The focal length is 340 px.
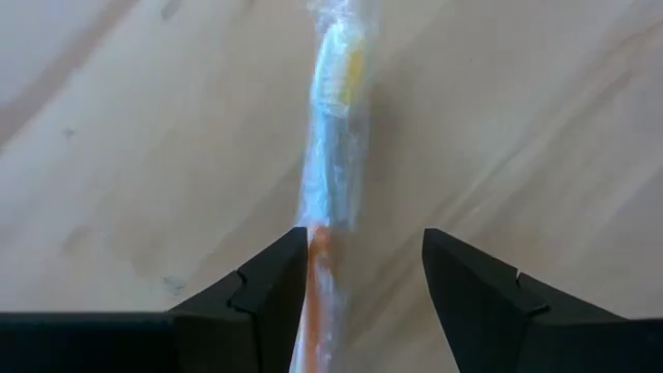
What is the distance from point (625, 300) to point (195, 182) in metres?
0.150

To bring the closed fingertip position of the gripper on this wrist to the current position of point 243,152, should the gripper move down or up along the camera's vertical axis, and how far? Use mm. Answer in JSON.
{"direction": "up", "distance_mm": 32}

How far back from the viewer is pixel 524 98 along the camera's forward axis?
113 millimetres

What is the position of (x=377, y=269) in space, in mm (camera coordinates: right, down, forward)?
(15, 28, 114)

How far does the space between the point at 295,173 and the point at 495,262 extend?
0.225ft

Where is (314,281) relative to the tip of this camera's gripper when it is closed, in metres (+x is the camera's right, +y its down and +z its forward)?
(-0.017, 0.012, 0.005)

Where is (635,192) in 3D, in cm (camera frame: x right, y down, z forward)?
(9.9, 0.1, 10.9)

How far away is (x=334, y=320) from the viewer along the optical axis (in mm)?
115

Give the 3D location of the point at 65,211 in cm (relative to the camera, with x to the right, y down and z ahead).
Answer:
(-10.0, 0.8, 12.4)

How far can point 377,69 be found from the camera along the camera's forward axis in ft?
0.385

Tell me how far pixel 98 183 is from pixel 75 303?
0.044 meters

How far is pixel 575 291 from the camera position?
10.9 centimetres

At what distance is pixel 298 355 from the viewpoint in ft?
0.367

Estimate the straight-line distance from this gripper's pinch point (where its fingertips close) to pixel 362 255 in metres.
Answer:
0.007

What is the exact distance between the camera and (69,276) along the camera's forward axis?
12.2cm

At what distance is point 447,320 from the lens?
0.086m

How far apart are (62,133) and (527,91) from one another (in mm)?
170

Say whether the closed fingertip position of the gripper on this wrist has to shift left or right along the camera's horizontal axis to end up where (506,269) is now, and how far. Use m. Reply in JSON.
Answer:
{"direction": "right", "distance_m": 0.029}

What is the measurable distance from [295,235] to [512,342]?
59mm

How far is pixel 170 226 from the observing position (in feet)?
0.396

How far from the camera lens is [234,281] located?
0.228 feet
